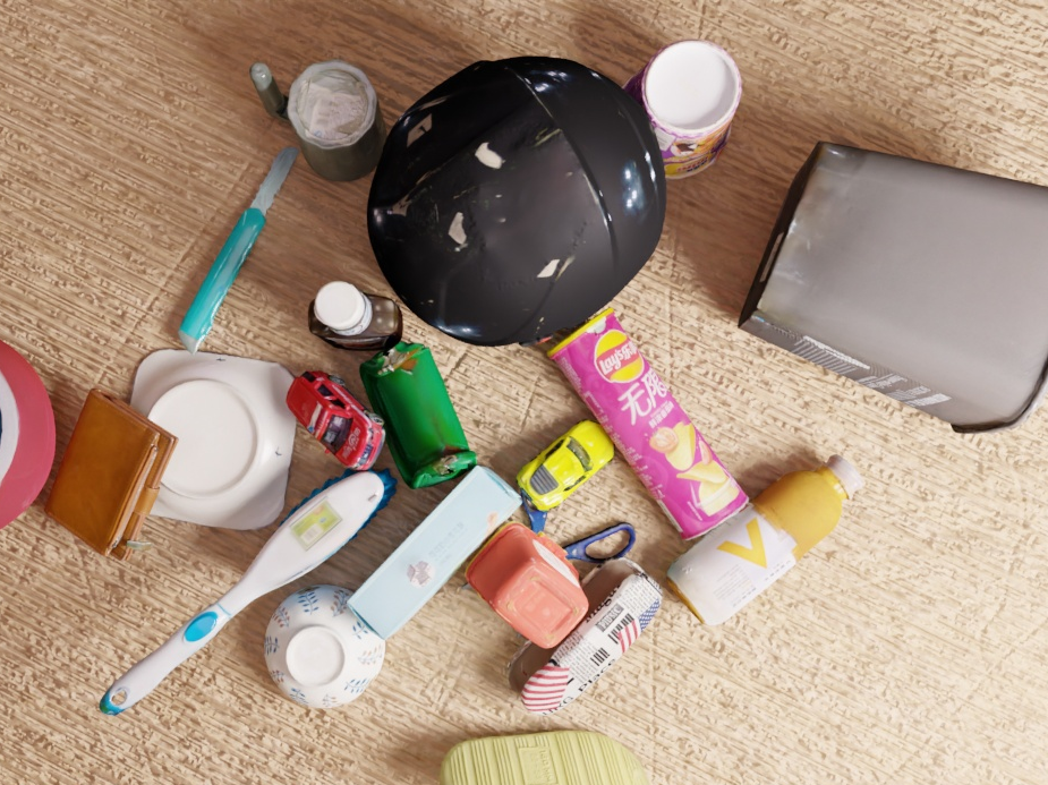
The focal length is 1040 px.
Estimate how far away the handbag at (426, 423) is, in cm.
92.2
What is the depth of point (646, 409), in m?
0.899
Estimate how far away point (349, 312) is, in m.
0.866
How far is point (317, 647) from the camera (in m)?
0.921
